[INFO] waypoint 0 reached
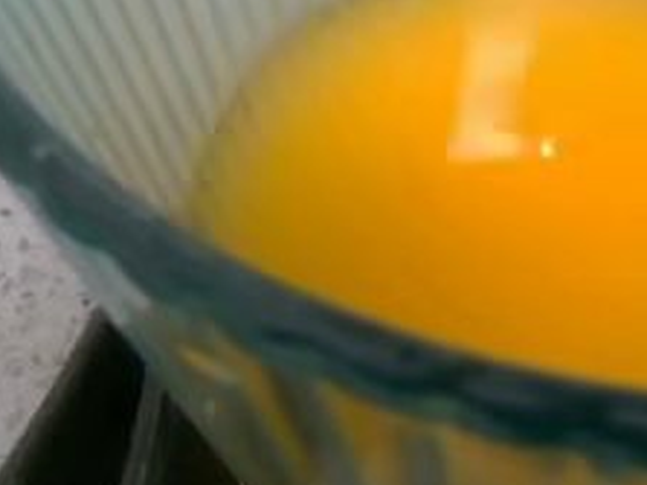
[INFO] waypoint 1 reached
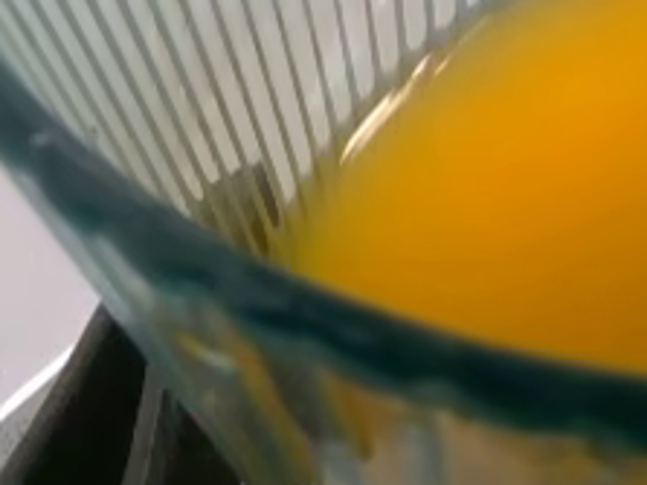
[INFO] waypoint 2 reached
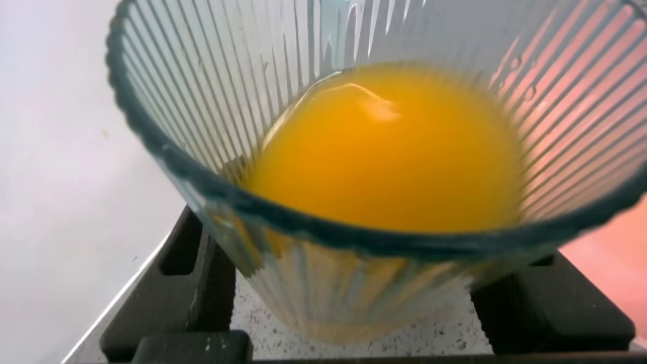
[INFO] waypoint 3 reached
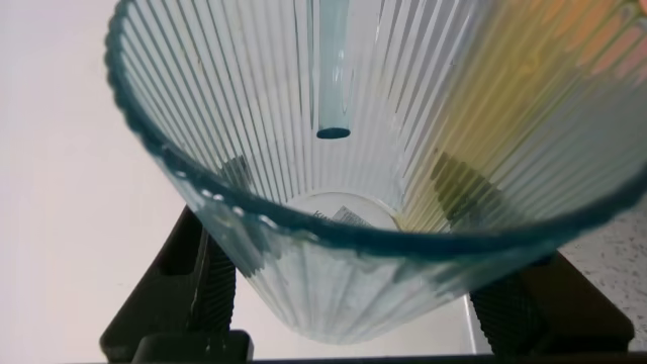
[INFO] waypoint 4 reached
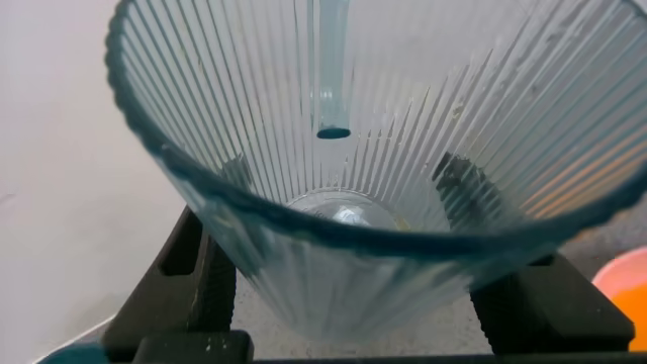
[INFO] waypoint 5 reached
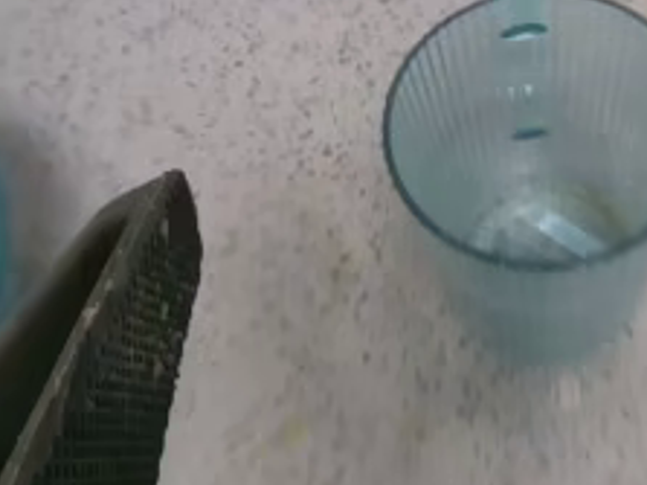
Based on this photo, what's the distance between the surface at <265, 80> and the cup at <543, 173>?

Approx. 5.0 inches

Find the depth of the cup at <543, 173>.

Approx. 13.1 inches

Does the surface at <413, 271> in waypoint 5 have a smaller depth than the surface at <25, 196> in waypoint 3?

Yes

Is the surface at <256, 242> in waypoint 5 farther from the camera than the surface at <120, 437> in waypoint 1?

Yes

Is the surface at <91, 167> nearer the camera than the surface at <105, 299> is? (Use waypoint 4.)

Yes

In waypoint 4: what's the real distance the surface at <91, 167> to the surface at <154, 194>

Approx. 2.6 inches

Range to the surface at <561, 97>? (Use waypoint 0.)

Approx. 4.6 inches

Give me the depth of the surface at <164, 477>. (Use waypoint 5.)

Approx. 13.2 inches

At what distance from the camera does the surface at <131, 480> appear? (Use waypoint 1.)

Approx. 3.3 inches

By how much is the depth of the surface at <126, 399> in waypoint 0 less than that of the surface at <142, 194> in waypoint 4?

10.5 inches

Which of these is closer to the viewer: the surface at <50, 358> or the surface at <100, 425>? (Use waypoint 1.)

The surface at <100, 425>

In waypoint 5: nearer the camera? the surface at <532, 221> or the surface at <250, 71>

The surface at <532, 221>

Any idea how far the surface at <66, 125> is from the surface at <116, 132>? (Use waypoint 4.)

Approx. 1.6 inches

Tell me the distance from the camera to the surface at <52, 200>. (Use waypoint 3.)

Approx. 16.5 inches

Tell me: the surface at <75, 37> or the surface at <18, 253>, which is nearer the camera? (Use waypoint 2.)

The surface at <75, 37>

